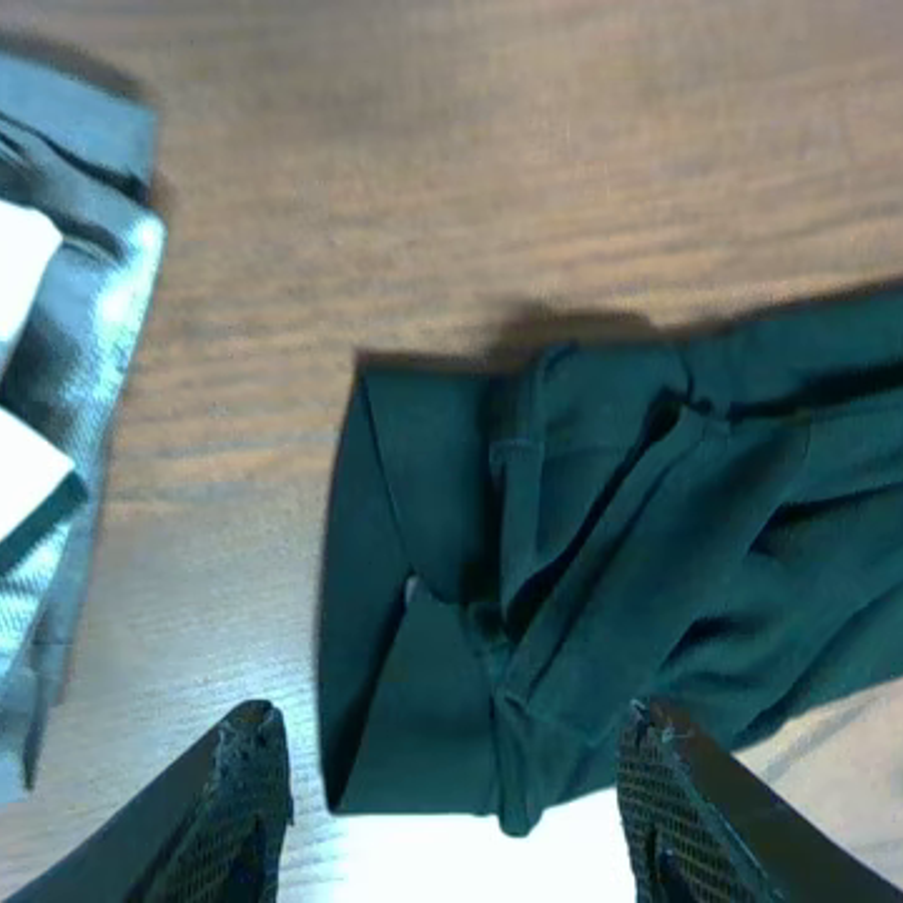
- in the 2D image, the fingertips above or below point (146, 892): Above.
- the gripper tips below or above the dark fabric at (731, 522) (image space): Below.
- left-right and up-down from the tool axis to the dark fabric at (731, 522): Right by 11.6 centimeters and down by 10.5 centimeters.
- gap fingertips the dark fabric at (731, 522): 27.3 centimeters.
